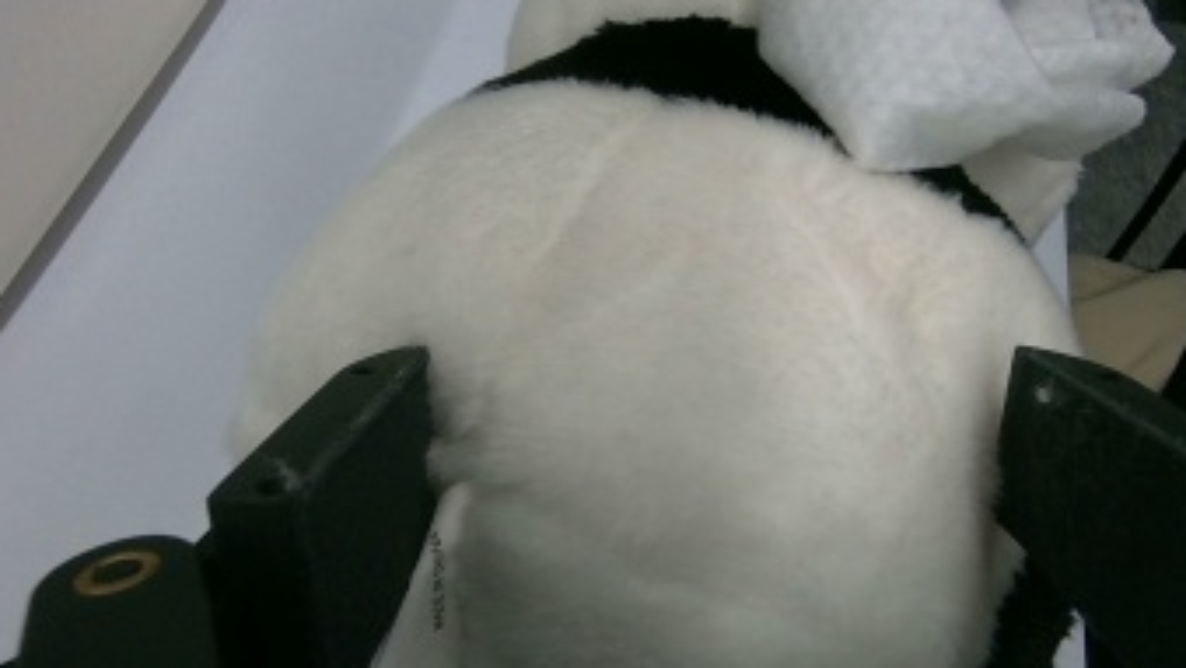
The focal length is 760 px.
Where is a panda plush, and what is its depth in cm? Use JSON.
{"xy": [718, 313], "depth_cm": 9.4}
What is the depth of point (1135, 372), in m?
0.336
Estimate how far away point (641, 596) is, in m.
0.090
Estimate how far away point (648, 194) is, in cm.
10.0
